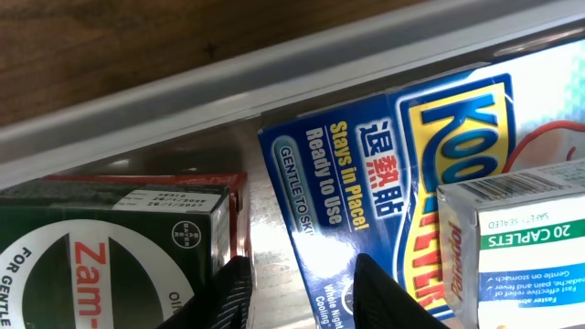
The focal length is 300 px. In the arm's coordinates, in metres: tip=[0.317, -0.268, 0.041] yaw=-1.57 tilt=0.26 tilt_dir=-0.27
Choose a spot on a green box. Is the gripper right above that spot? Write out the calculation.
Green box: at (92, 243)
Spot straight below the gripper: (289, 248)
Error right in the image ≈ -0.053 m
Error up in the image ≈ 0.017 m
Image right, in the arm's axes = (cos(yaw), sin(yaw)) = (cos(-1.57), sin(-1.57)) = (0.001, -1.000)
Image up, in the arm's axes = (-sin(yaw), cos(yaw)) = (1.000, 0.001)
Move = error right × image right + error up × image up = -0.053 × (0.001, -1.000) + 0.017 × (1.000, 0.001) = (0.017, 0.053) m
Target = tip + move = (0.317, -0.268) + (0.017, 0.053) = (0.334, -0.215) m
Length of the move = √(0.017² + 0.053²) = 0.056 m
Lined up (within 0.02 m)? 0.056 ≥ 0.02, so no
